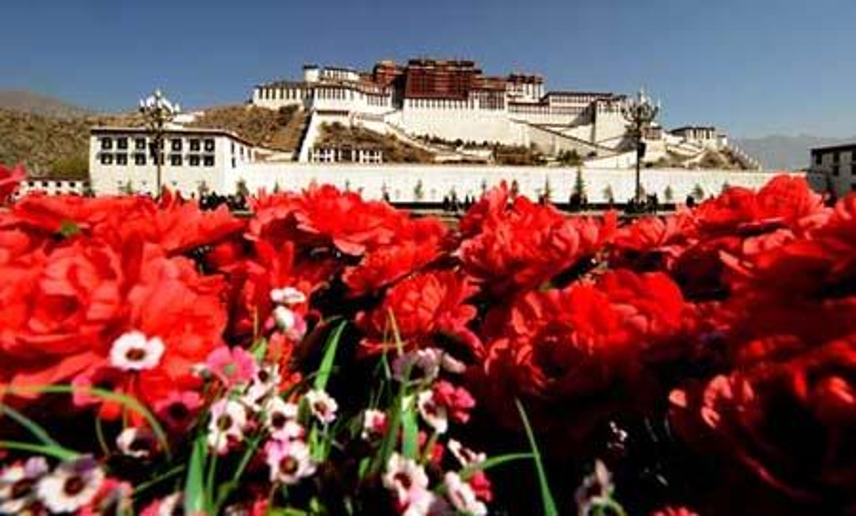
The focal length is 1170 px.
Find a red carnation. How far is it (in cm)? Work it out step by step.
Pixel: (421, 313)
Edge pixels: (360, 328), (474, 292)
Apparent span = sqrt((474 - 360)^2 + (328 - 292)^2) = 120 px
Physical span: about 11.0 cm
Depth = focal length * physical span / apparent span = 1170 * 11.0 / 120 = 107.2 cm
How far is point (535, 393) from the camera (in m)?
1.062
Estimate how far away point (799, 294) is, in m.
1.051
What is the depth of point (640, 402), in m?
1.062
